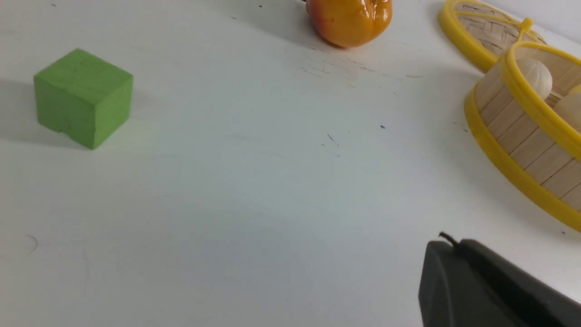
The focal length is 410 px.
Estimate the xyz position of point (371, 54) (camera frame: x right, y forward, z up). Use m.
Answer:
(0.083, 0.431, 0.120)

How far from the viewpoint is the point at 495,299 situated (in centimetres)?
8.8

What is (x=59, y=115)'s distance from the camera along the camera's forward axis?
217mm

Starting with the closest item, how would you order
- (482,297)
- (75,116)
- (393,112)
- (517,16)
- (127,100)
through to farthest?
(482,297) → (75,116) → (127,100) → (393,112) → (517,16)

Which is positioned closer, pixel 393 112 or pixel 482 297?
pixel 482 297

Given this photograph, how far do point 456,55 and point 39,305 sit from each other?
50.6 centimetres

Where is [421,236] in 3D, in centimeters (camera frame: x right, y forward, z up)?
(8.8, 28.1, -4.7)

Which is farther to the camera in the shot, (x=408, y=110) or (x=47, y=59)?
(x=408, y=110)

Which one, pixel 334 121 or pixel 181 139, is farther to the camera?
pixel 334 121

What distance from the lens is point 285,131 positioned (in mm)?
301

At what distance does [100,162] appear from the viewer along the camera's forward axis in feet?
0.75

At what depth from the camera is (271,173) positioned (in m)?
0.27

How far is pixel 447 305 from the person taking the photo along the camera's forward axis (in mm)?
90

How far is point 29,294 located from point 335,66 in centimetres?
30.3

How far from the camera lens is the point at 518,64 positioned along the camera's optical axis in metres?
0.41

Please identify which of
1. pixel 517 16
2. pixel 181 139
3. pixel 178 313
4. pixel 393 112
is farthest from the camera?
pixel 517 16

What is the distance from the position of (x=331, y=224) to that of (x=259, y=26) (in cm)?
21.7

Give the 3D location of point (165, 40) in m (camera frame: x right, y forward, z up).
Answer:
(-0.098, 0.318, 0.099)

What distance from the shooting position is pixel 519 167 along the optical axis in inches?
14.33

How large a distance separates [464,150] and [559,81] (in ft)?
0.67

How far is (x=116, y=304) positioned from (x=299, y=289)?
0.09 meters

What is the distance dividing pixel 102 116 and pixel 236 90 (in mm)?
115

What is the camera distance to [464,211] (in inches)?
12.49
